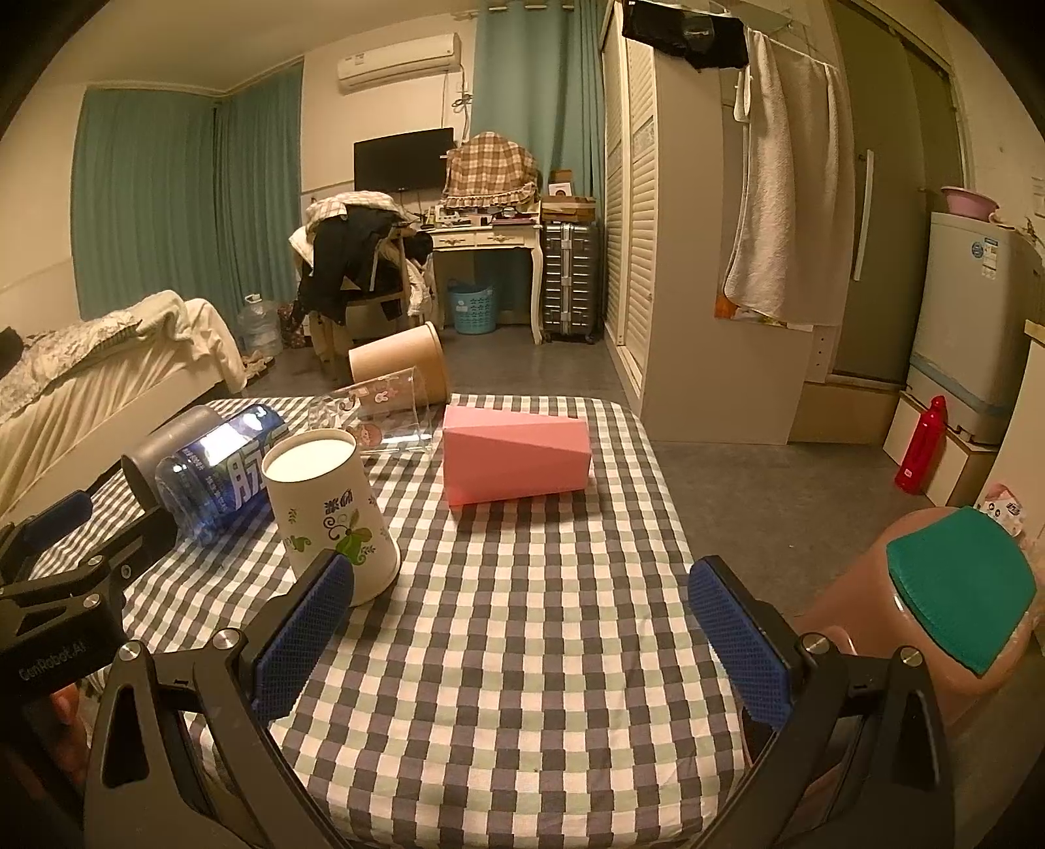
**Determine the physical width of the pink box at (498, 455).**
about 0.057 meters

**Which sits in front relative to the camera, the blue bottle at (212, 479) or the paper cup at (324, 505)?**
the paper cup

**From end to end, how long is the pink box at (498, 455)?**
about 0.095 meters

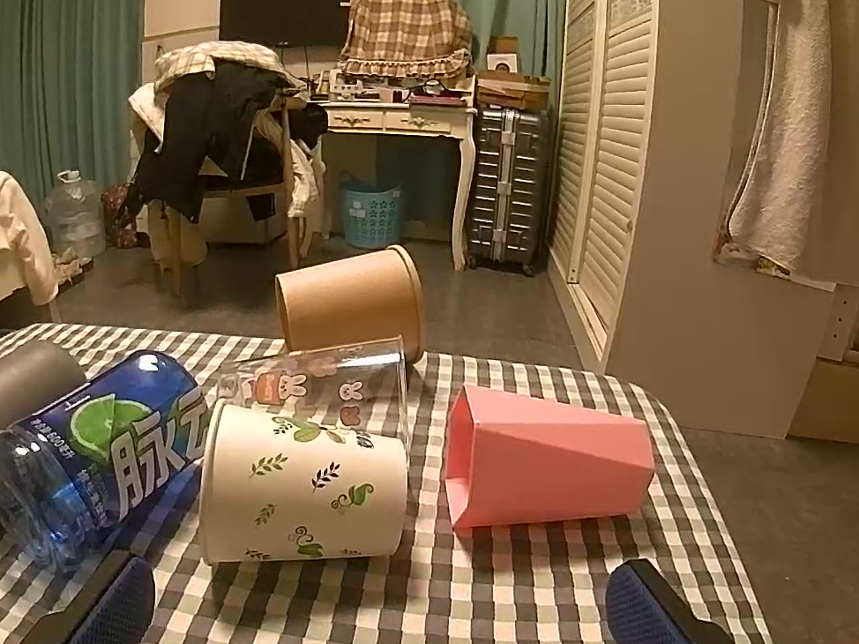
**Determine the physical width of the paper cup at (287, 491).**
about 0.057 meters

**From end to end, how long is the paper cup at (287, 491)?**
about 0.081 meters

